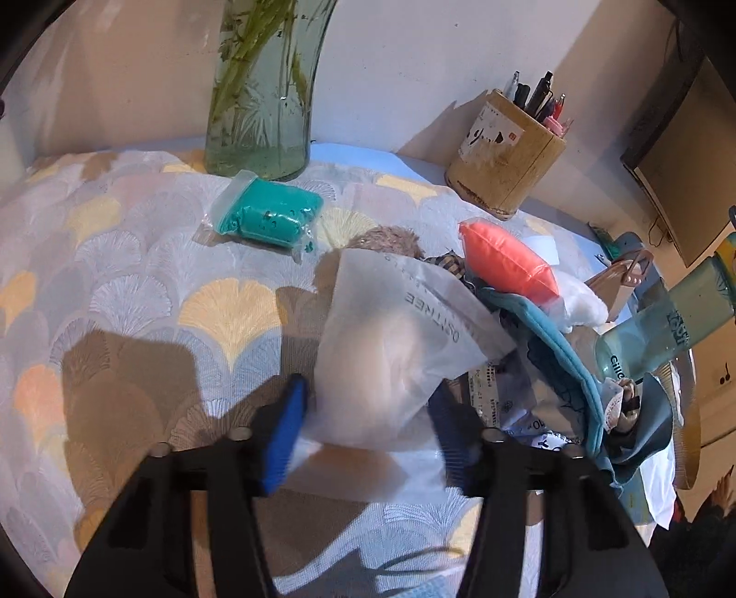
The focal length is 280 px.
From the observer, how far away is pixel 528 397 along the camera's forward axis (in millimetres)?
123

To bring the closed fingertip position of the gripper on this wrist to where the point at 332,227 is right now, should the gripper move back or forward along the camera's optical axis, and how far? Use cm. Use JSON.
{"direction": "forward", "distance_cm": 5.6}

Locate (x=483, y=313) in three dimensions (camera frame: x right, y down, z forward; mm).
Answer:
(51, 2, 116)

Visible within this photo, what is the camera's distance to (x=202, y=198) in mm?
165

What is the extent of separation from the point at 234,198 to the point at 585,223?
24.09 inches

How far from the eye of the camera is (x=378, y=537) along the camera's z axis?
107mm

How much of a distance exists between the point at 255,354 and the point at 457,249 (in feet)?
0.565

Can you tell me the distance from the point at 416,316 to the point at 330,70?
23.4cm

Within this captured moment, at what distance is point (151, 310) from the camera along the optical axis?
0.402 feet

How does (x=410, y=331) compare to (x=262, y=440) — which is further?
(x=410, y=331)

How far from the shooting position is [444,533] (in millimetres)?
116

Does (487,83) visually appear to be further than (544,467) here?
Yes

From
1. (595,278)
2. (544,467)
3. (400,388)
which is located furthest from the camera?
(595,278)

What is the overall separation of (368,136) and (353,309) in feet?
0.769

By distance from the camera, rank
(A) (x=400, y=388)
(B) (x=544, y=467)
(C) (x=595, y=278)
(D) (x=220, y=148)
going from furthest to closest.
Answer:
1. (C) (x=595, y=278)
2. (D) (x=220, y=148)
3. (A) (x=400, y=388)
4. (B) (x=544, y=467)

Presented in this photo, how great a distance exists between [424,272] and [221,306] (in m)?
0.105

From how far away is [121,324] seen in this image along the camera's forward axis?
112 millimetres

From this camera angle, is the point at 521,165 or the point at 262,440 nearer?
the point at 262,440

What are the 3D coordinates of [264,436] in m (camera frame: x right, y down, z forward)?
(-0.030, 0.039, 0.075)

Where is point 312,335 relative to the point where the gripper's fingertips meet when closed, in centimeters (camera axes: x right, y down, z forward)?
(-2.8, -2.0, 1.7)

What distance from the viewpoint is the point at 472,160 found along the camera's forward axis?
240mm

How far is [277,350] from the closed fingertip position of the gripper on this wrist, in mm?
47

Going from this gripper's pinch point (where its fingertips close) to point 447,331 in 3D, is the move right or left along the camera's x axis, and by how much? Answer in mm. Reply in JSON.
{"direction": "right", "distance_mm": 33}

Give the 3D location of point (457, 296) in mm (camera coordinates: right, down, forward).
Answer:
(38, -5, 115)

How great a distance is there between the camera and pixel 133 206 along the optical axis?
14.4cm

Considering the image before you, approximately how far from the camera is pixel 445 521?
0.120 meters

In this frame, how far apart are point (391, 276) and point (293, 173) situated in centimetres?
14.7
